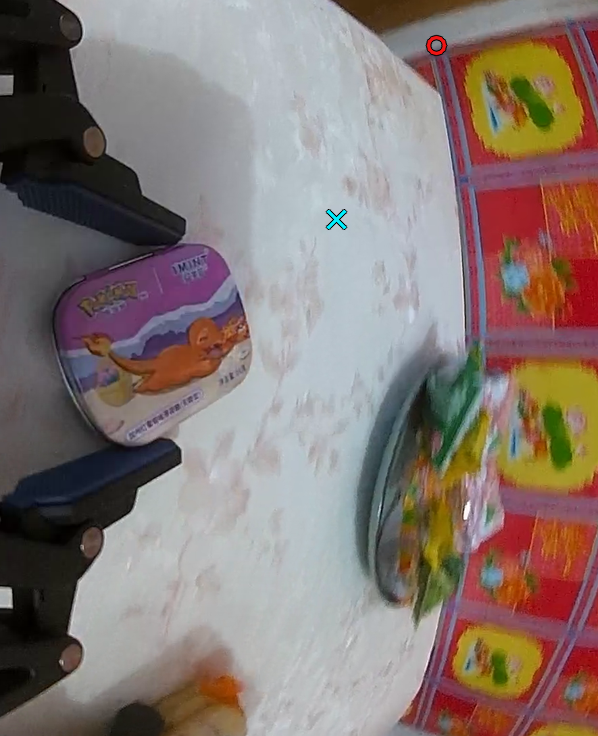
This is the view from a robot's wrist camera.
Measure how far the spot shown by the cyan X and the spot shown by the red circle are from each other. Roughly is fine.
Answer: Approx. 0.30 m.
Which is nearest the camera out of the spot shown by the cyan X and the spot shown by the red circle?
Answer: The spot shown by the cyan X.
